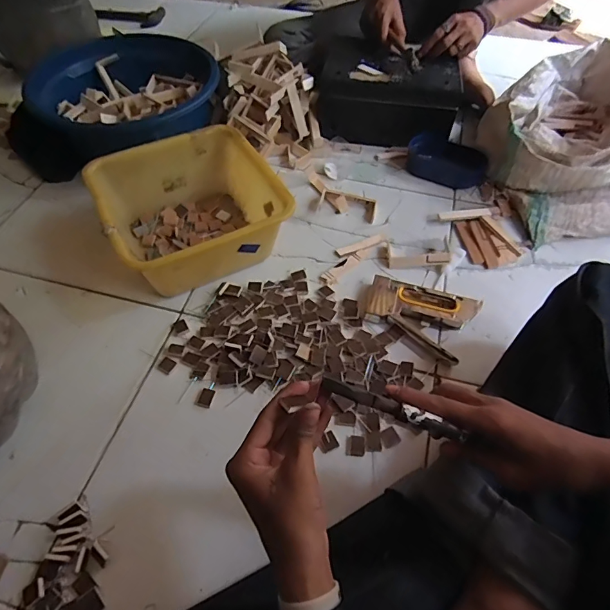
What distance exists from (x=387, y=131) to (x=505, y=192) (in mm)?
271

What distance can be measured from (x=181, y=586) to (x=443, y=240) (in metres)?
0.64

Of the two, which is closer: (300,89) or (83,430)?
(83,430)

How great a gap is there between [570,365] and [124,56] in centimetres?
100.4

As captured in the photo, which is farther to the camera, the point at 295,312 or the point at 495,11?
the point at 495,11

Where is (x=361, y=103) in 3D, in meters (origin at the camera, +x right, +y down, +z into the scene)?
(0.113, -0.400, 0.875)

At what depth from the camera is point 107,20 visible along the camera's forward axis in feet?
4.24

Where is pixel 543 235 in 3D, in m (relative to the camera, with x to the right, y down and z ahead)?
(0.421, -0.122, 0.778)

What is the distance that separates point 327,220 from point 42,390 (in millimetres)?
531

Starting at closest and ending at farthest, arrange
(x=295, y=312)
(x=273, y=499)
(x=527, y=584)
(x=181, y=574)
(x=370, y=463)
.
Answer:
1. (x=273, y=499)
2. (x=527, y=584)
3. (x=181, y=574)
4. (x=370, y=463)
5. (x=295, y=312)

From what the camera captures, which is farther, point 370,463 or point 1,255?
point 1,255

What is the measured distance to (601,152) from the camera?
2.327ft

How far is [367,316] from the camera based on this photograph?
0.68 m

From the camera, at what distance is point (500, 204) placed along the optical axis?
2.732 feet

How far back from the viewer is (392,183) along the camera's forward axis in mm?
880

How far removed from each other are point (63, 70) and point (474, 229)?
0.86m

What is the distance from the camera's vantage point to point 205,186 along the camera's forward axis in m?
0.82

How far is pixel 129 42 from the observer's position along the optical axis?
947mm

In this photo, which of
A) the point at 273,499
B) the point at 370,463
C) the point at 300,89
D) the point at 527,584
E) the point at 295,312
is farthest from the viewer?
the point at 300,89

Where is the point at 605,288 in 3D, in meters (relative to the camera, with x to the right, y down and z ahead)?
(0.343, -0.019, 0.502)

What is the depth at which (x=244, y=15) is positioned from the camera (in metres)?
1.40

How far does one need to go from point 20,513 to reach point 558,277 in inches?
33.39

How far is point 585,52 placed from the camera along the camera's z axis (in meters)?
0.93
